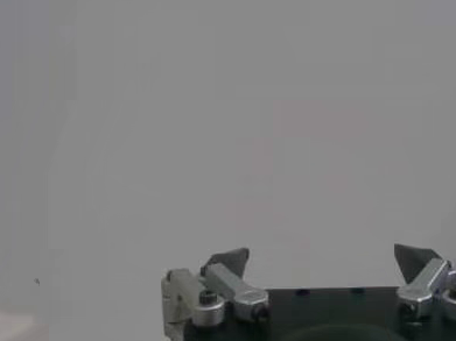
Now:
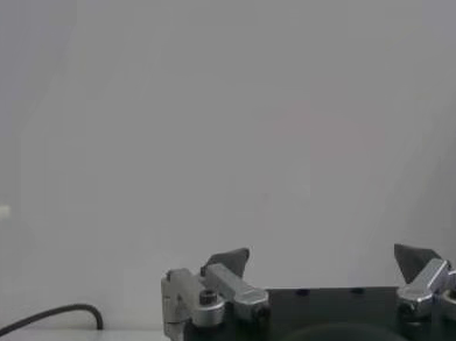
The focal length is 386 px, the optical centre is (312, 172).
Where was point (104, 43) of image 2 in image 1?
[142, 98]
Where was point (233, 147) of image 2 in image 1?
[274, 196]
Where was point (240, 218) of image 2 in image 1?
[283, 271]
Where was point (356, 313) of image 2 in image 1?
on the gripper
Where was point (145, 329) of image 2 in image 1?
out of view
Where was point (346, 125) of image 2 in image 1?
[393, 166]
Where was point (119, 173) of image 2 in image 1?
[159, 229]
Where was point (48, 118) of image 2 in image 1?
[90, 176]
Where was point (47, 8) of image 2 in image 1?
[87, 68]
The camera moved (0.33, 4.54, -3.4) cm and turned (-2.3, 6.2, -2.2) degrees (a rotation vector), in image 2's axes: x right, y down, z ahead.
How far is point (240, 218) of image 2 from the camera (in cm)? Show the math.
In image 1: (283, 271)
Lens distortion: small
With the camera's turn undone = (283, 271) rotated by (2.3, -6.2, 2.2) degrees = (237, 254)
Disparity in y = 254 - 218 = 36 px
Pixels from centre = 254 - 172 = 82 px
Depth = (focal length × move down - pixels from centre × move ahead) / disparity = (386 × 4.54 - 82 × (-3.4)) / 36 = (1752.44 - (-278.8)) / 36 = 2031.24 / 36 = 56.4 cm
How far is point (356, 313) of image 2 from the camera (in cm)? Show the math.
In image 1: it moves with the camera, so can't triangulate
Depth ≈ 15.1 cm
